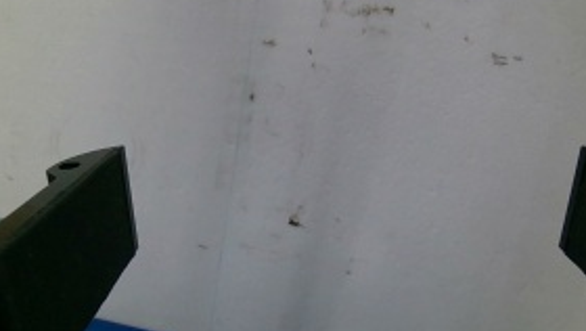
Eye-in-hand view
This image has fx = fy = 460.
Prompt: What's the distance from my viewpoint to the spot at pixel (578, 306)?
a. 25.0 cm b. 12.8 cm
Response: a. 25.0 cm

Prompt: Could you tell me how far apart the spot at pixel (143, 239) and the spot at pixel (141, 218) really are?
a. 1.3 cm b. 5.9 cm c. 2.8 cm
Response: a. 1.3 cm

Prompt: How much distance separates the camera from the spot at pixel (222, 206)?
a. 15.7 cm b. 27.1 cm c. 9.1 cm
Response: b. 27.1 cm

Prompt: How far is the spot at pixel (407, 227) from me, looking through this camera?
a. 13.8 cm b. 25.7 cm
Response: b. 25.7 cm

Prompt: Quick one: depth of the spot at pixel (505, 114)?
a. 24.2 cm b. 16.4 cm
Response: a. 24.2 cm

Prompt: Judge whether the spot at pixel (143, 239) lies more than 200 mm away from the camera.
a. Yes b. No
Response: a. Yes

